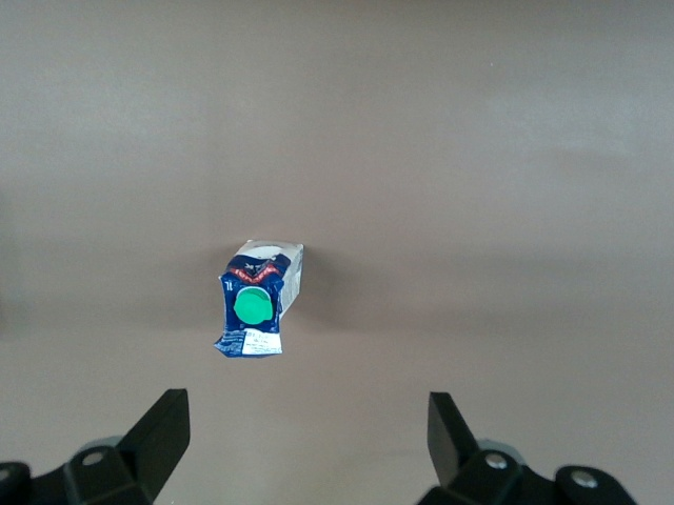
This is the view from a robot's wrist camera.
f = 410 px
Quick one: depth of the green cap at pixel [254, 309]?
36.6 centimetres
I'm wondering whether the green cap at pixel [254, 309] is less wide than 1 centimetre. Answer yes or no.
No
